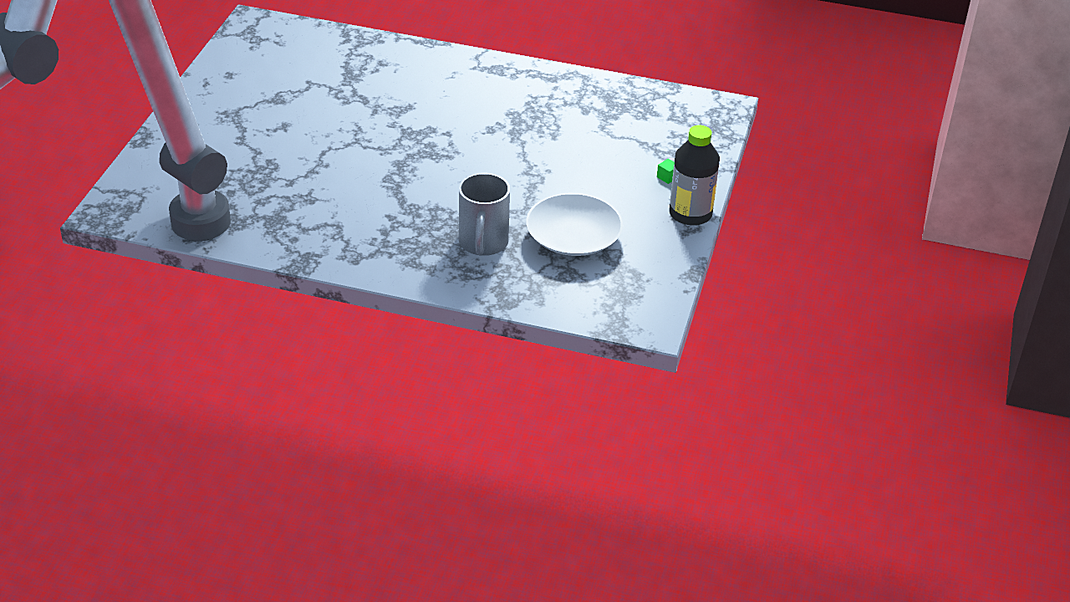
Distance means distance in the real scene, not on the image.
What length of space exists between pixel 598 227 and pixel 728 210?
1518 millimetres

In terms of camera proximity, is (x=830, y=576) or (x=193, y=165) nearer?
(x=193, y=165)

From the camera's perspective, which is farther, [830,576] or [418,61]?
[830,576]

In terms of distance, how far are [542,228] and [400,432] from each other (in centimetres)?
102.9

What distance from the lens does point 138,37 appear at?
196.1 centimetres

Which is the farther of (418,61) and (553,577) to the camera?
(553,577)

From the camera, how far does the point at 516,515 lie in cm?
301.5

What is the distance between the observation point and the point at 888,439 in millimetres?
3190

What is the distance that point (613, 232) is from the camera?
7.270ft

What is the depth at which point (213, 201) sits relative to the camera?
2.191 meters

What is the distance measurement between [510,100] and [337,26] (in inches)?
13.20

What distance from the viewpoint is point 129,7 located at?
1927mm

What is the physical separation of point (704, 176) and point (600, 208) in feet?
0.489

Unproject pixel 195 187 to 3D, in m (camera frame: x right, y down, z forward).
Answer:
(-0.438, -0.146, 2.134)

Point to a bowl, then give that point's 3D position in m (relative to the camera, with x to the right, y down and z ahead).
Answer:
(574, 223), at (0.054, -0.105, 2.246)

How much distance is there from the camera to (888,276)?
3.558 meters

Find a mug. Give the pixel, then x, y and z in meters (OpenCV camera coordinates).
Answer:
(484, 213), at (-0.065, -0.113, 2.143)

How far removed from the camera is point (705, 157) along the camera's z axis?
2.195 metres

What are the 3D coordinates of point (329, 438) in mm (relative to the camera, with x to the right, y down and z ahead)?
(-389, 261, 3144)
